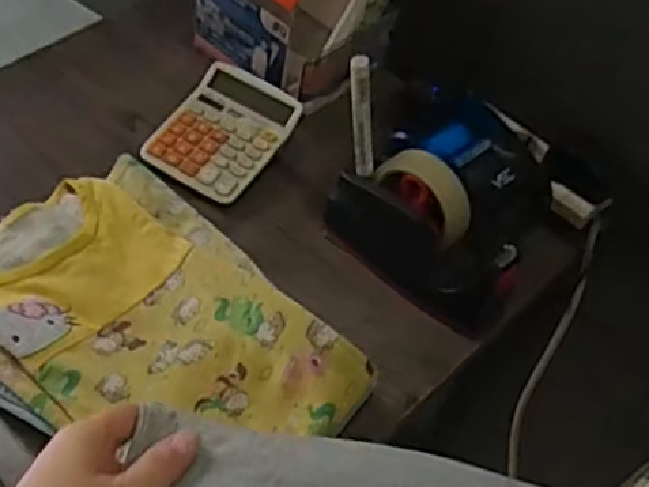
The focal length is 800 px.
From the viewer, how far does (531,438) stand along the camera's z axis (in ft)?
3.29

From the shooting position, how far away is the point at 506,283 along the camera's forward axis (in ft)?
2.36

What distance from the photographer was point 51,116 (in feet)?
2.83

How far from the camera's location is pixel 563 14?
802 mm

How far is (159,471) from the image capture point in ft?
1.32

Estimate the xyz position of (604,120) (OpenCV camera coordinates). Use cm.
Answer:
(26.8, -11.7, 81.0)

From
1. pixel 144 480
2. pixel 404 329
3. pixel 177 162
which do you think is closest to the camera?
pixel 144 480

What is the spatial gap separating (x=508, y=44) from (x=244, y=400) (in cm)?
46.0

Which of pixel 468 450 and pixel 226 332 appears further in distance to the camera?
pixel 468 450

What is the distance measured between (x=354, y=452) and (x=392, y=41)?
2.061ft

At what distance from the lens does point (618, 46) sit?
0.78 meters

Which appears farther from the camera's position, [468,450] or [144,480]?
[468,450]

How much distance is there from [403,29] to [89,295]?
47.9 cm

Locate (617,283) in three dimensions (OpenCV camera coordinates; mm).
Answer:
(312, 44, 891)

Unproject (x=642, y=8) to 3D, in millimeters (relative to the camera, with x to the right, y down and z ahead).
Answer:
(281, -207, 757)

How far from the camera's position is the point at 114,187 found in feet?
2.50

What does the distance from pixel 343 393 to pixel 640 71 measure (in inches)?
16.11

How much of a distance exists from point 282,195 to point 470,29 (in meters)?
0.26

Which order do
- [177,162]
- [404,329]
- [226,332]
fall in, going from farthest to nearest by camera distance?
1. [177,162]
2. [404,329]
3. [226,332]

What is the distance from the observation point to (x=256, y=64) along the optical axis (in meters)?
0.90

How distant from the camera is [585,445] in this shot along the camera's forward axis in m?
0.97

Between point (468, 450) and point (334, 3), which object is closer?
point (334, 3)

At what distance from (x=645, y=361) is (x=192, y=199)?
0.53 meters
